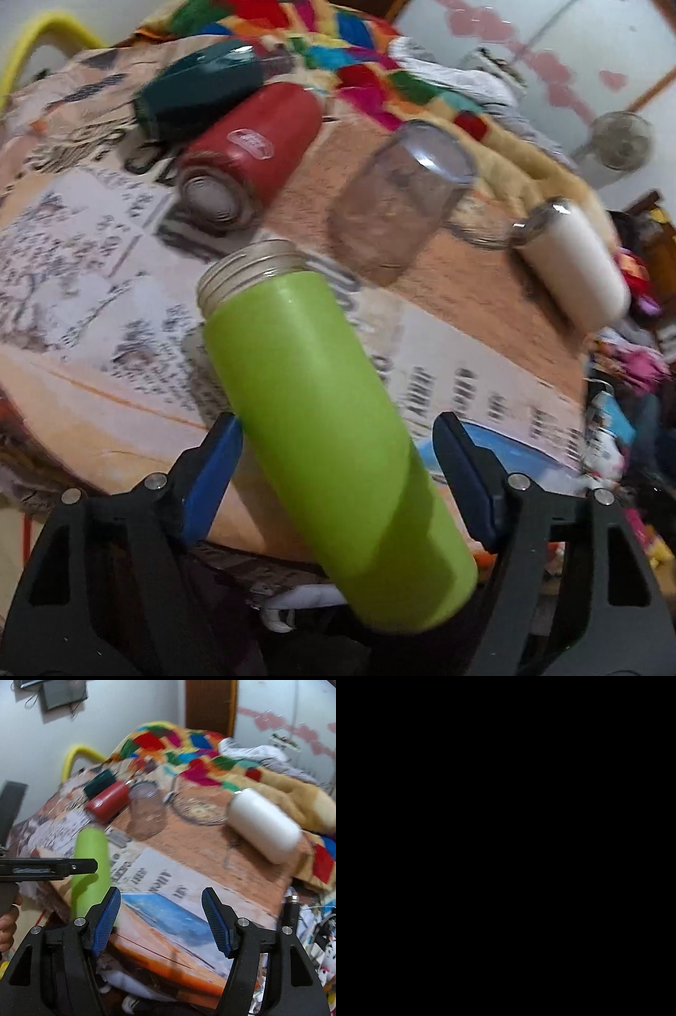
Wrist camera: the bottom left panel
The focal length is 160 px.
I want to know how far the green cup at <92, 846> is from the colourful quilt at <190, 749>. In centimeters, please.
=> 84.1 centimeters or so.
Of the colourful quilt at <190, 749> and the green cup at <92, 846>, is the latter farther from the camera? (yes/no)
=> No.
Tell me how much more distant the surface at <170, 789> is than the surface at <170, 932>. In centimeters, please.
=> by 34.6 centimeters
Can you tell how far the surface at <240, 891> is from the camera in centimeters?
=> Somewhere near 23.1 centimeters.
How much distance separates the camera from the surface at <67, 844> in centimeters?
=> Around 30.6 centimeters.
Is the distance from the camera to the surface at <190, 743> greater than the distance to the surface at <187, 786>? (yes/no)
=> Yes.
